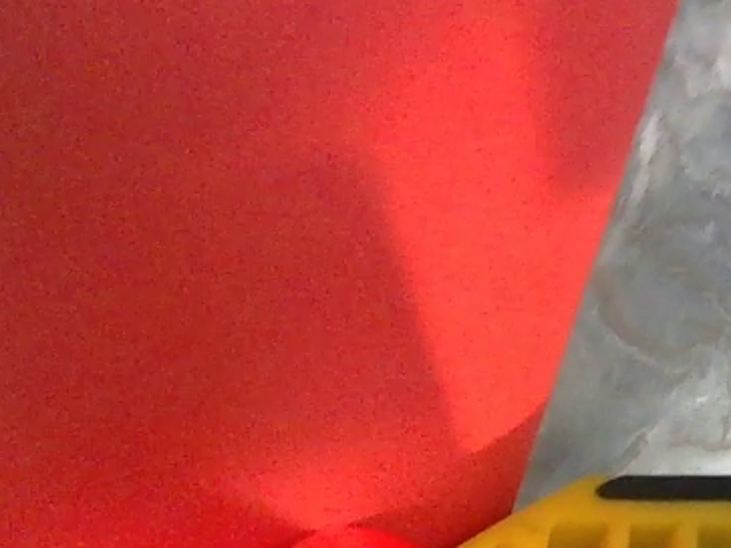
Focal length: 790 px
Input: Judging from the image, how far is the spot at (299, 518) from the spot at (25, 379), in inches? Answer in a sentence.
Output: The 3D distance between the spot at (299, 518) and the spot at (25, 379) comes to 1.8 in.
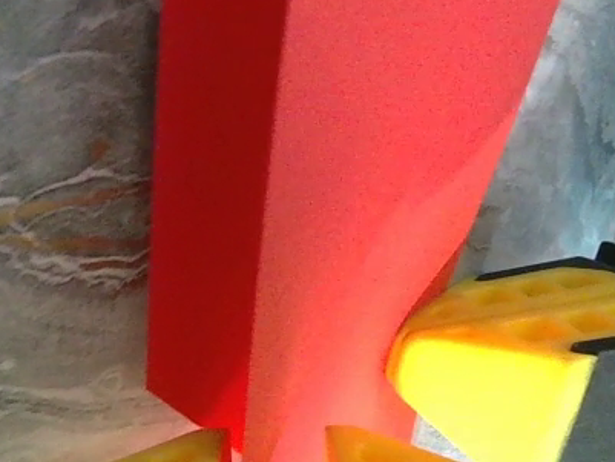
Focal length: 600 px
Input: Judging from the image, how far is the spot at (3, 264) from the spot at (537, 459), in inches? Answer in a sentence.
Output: The 3D distance between the spot at (3, 264) and the spot at (537, 459) comes to 4.3 in.
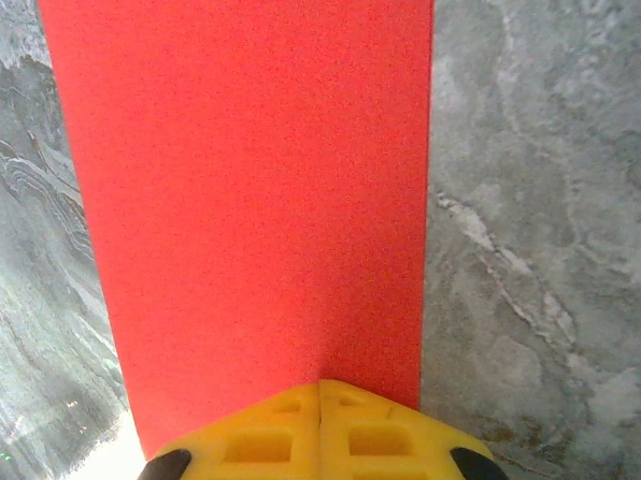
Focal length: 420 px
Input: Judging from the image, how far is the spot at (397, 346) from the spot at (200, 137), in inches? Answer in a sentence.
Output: The 3D distance between the spot at (397, 346) and the spot at (200, 137) comes to 2.4 in.
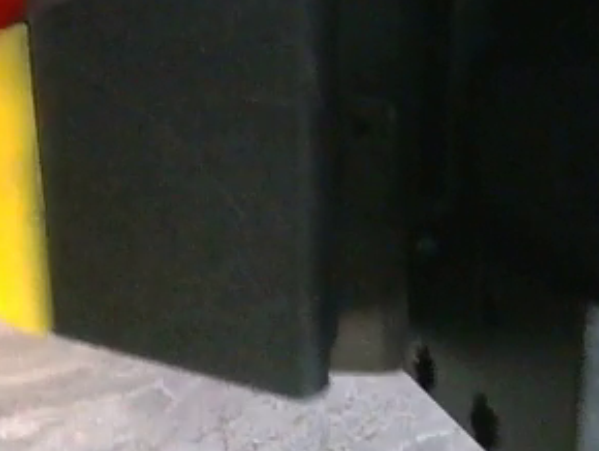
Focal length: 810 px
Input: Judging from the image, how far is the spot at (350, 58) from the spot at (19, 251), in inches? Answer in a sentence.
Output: The 3D distance between the spot at (350, 58) and the spot at (19, 251) comes to 1.8 in.
